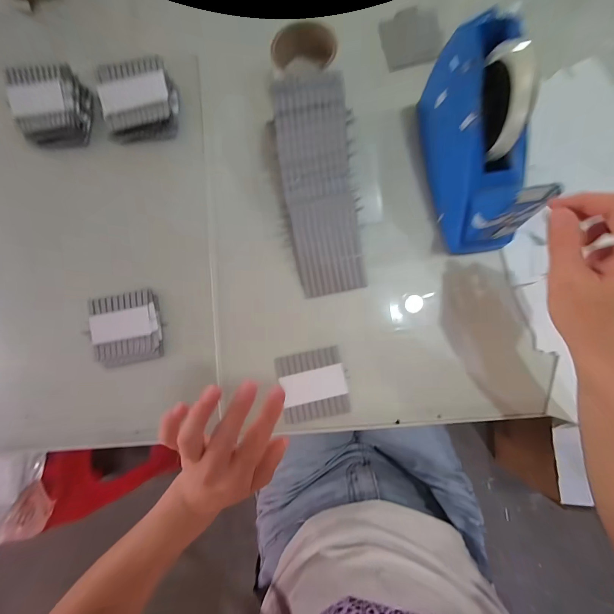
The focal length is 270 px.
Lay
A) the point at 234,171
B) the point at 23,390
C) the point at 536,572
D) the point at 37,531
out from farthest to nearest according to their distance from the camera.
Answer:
1. the point at 536,572
2. the point at 37,531
3. the point at 23,390
4. the point at 234,171

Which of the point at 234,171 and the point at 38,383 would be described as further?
the point at 38,383

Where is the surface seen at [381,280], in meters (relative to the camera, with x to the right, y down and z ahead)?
(0.092, -0.033, 0.333)

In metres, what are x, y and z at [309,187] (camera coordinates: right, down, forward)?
(0.002, -0.143, 0.323)

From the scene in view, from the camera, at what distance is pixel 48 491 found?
0.63 metres

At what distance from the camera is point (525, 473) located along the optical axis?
0.92 metres

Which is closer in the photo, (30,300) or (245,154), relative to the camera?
(245,154)

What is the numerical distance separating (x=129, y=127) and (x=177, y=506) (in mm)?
458

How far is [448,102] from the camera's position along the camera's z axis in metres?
0.29

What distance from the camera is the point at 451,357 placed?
0.32 m

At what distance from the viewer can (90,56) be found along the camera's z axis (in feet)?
1.63

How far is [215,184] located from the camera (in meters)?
0.37

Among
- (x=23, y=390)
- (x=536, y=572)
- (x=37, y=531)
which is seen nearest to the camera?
(x=23, y=390)

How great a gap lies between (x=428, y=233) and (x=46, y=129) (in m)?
0.54

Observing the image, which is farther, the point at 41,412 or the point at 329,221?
the point at 41,412

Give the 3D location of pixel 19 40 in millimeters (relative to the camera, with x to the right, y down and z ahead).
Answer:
(-490, -454, 459)

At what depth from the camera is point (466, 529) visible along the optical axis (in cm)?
36.8

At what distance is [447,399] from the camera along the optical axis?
31.4 centimetres

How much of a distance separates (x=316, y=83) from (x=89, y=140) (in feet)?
1.14

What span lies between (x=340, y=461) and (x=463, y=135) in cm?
46.1

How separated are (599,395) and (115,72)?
0.64 meters

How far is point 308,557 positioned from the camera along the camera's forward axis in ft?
1.04

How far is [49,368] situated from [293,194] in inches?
19.75
